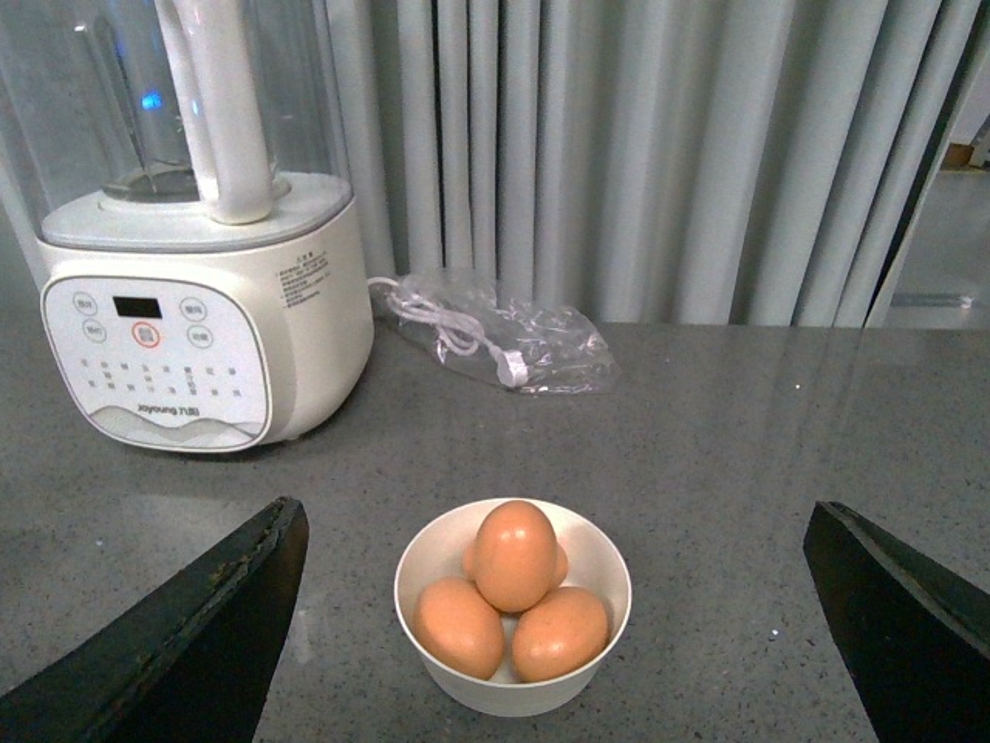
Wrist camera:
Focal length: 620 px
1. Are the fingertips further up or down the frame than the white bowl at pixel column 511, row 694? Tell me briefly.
In the frame, the fingertips appear further up.
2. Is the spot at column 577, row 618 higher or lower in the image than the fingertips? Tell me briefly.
In the image, the spot at column 577, row 618 appears lower than the fingertips.
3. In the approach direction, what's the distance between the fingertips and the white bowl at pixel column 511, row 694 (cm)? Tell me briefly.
Looks like 8.7cm.
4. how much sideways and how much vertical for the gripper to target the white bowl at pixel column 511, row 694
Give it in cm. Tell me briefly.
Move the gripper 0.2cm left and 18.3cm down.
